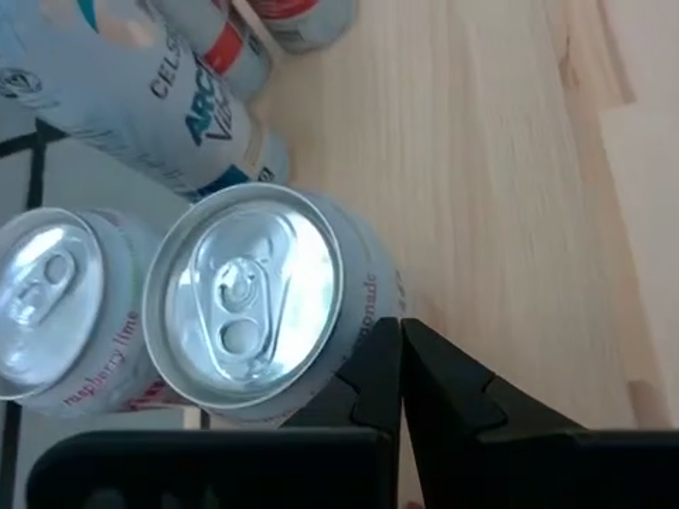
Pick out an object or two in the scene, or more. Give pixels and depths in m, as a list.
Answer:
- silver-topped pink can [252, 306]: 0.112 m

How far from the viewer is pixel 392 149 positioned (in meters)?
0.244

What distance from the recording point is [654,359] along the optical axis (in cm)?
21.5

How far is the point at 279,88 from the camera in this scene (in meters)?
0.280

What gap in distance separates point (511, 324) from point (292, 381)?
0.428 feet

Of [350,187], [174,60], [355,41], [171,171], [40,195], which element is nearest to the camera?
[174,60]

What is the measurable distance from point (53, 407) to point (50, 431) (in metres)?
1.565

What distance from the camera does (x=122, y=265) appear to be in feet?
0.431

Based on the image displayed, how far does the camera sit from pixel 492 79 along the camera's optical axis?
235 mm

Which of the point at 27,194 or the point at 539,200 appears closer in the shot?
the point at 539,200

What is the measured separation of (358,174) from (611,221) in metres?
0.138

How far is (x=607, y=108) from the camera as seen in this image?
25.5 centimetres

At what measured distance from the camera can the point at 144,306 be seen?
0.118 meters

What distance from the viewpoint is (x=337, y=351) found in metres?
0.105

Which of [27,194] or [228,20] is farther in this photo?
[27,194]

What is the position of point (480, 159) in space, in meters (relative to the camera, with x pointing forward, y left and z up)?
(0.226, -0.070, 0.048)

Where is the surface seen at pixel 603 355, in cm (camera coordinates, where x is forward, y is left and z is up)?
(18.5, -10.9, -4.2)

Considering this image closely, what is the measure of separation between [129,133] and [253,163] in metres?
0.065
